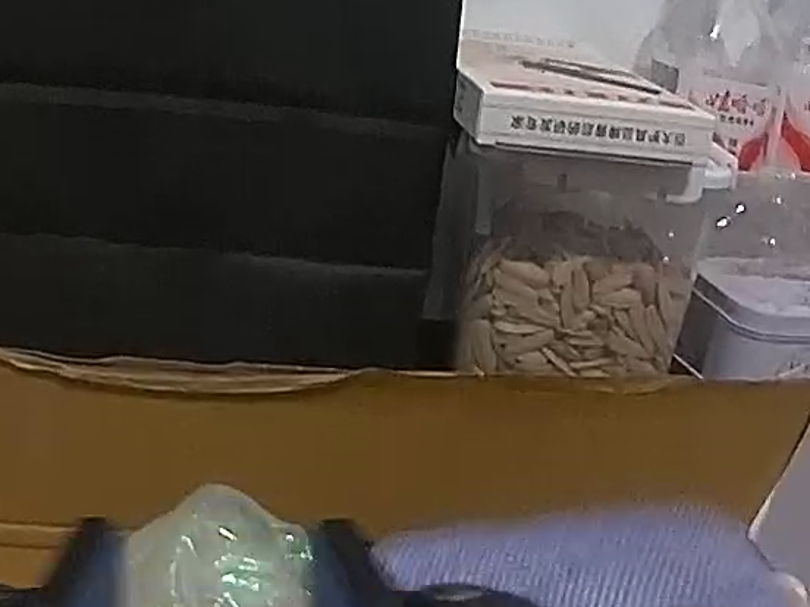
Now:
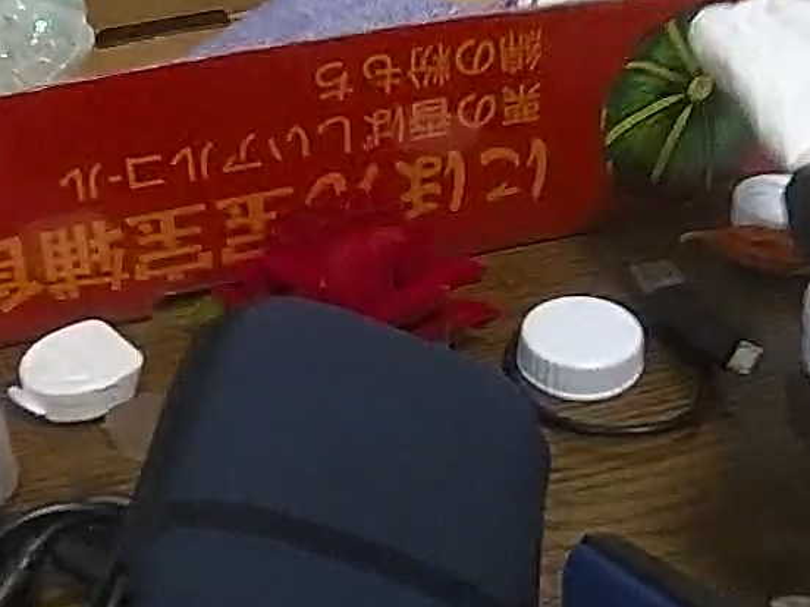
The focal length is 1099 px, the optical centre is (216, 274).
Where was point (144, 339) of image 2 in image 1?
out of view
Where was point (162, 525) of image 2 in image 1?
out of view
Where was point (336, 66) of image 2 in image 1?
out of view
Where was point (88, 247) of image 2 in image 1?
out of view
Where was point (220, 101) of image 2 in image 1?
out of view
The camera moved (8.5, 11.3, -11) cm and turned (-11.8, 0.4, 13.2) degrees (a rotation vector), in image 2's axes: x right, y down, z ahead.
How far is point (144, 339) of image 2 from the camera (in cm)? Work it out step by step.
Match in image 1: out of view, so can't triangulate
Estimated depth ≈ 27.8 cm
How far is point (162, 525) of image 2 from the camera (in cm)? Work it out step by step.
Match in image 1: out of view, so can't triangulate
Estimated depth ≈ 16.5 cm
